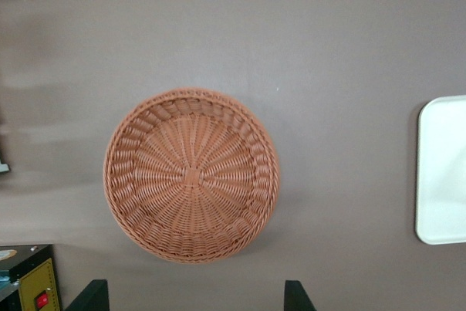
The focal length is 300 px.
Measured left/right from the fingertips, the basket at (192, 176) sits 1.5 in to the left.
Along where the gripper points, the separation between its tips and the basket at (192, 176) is 15.0 in.
